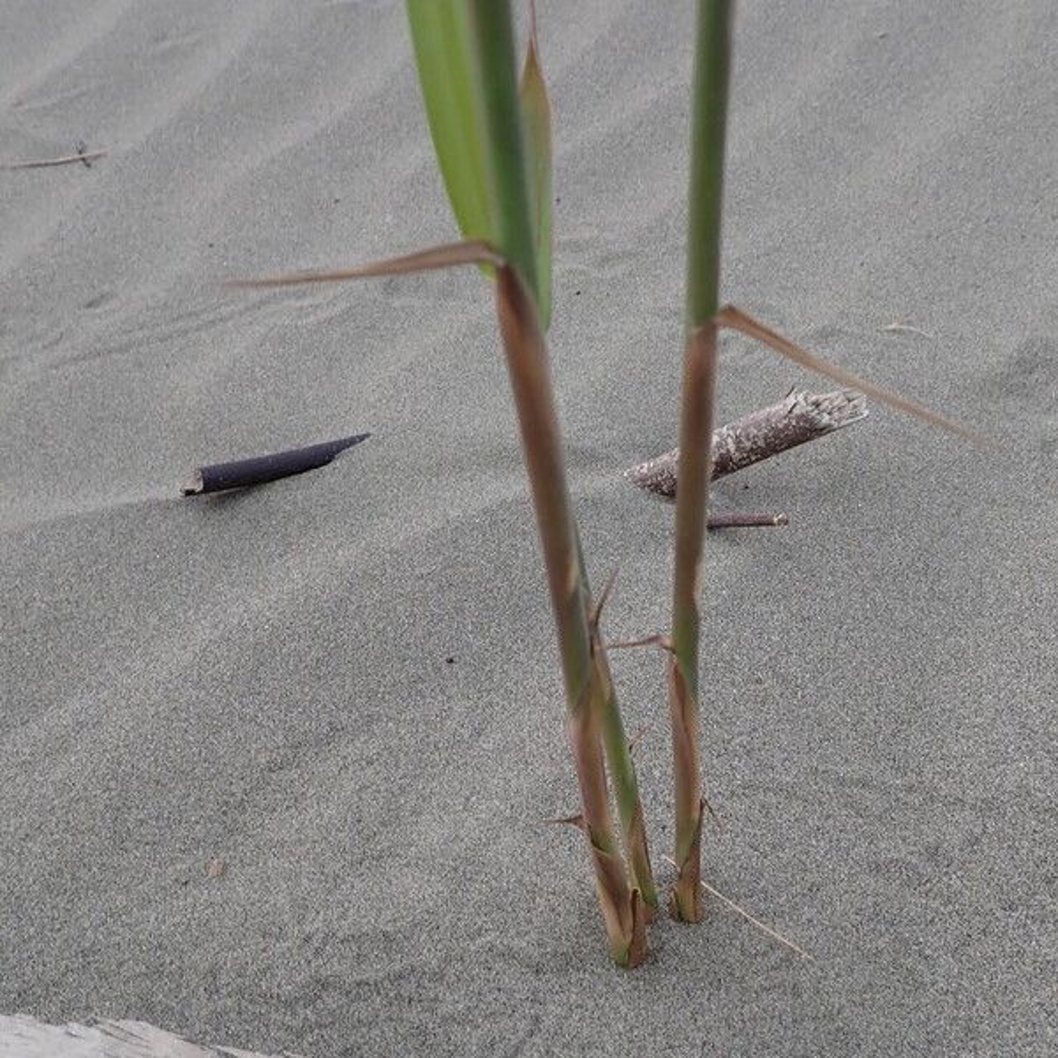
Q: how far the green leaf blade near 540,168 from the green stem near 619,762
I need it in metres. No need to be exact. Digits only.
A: 0.19
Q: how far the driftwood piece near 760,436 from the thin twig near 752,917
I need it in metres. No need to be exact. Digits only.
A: 0.29
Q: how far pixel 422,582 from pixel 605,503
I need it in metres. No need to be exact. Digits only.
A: 0.11
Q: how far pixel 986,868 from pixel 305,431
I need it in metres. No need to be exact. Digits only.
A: 0.51
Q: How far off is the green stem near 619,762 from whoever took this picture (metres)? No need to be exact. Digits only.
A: 0.63
